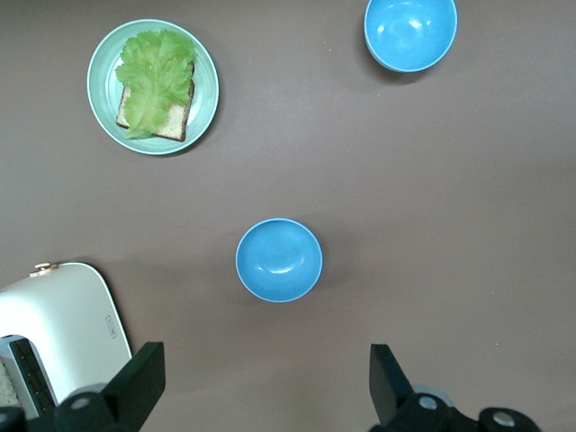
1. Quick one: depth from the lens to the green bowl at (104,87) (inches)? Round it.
21
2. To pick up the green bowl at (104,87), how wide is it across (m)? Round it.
0.20
